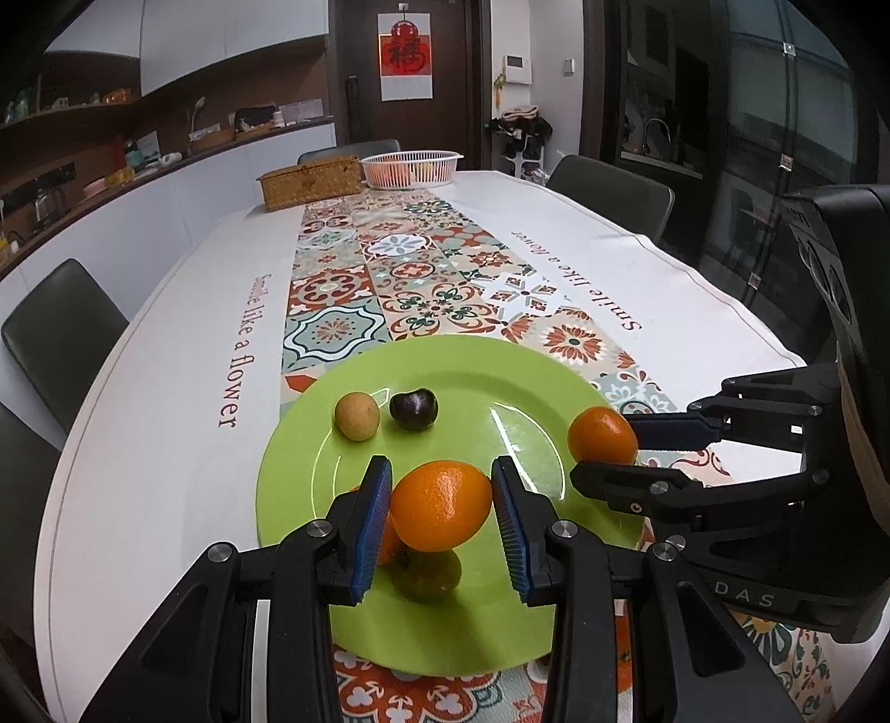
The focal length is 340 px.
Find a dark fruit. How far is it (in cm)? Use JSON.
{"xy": [413, 409], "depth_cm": 20.1}
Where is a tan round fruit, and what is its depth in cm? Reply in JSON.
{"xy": [356, 416], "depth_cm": 19.6}
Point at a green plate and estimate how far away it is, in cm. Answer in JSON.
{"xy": [473, 379], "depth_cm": 23.7}
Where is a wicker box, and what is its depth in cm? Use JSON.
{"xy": [309, 181], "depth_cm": 68.8}
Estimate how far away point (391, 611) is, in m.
0.13
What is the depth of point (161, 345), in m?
0.31
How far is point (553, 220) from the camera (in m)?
0.55
